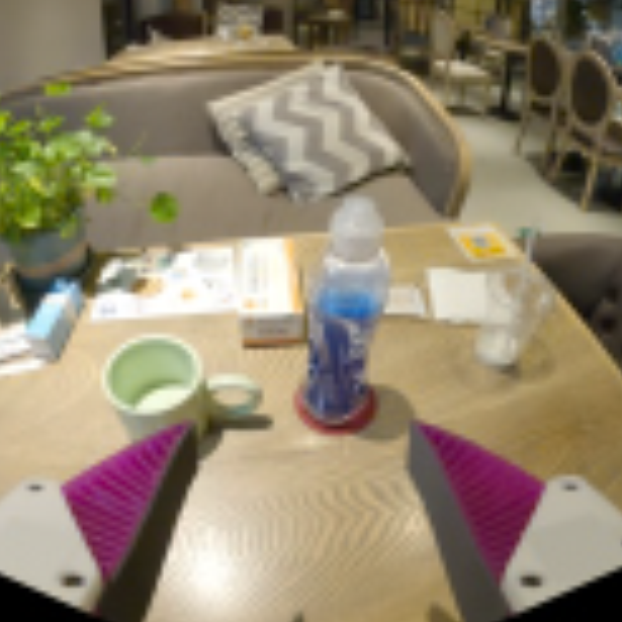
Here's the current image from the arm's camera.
In terms of distance from the camera, does the spot at pixel 351,482 exceed the wooden table located at 295,568? Format: JSON
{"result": true}
I'm wondering how far the potted plant located at 17,179 is from the wooden table located at 295,568. Report lengths in mm. Format: JSON
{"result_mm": 547}
Distance of the spot at pixel 295,209 from the lens, in mm? Format: JSON
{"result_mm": 1219}
